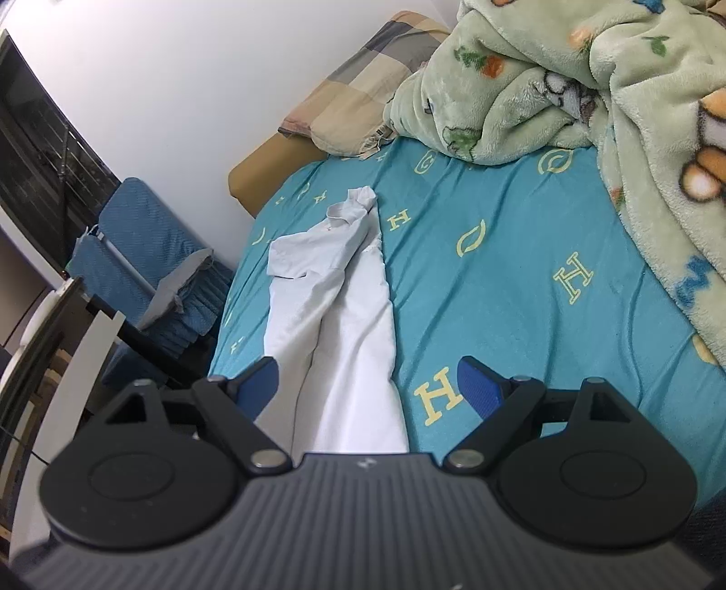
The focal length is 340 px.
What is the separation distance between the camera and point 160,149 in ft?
3.85

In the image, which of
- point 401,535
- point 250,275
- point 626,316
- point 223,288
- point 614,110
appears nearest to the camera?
point 401,535

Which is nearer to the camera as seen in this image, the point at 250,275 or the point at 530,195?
the point at 530,195

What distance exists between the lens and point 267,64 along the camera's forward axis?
3.503 feet

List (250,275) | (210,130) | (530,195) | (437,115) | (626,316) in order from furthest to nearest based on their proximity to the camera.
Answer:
(210,130) → (250,275) → (437,115) → (530,195) → (626,316)

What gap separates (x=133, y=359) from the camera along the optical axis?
1.20 m

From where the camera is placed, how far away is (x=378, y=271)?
46.9 cm

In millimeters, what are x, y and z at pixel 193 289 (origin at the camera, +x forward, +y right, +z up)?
(1199, -685, -30)

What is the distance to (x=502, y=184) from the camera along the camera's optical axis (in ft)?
1.52

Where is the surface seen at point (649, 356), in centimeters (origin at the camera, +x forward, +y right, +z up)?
(20.4, 23.6, -6.3)

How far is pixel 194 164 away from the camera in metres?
1.24

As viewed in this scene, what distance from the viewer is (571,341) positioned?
0.876 feet

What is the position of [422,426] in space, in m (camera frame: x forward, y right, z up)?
(0.288, 0.049, -0.133)

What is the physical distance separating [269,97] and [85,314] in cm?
102.5

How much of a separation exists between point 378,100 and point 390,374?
892 millimetres

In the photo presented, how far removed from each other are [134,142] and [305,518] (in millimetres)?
1619

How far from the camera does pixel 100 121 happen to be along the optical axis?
40.21 inches

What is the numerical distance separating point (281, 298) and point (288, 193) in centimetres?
62.8

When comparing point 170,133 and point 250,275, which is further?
point 170,133

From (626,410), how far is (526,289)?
0.29m

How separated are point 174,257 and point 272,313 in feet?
3.75

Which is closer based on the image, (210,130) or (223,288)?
(210,130)

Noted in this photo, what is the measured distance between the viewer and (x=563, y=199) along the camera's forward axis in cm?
37.9
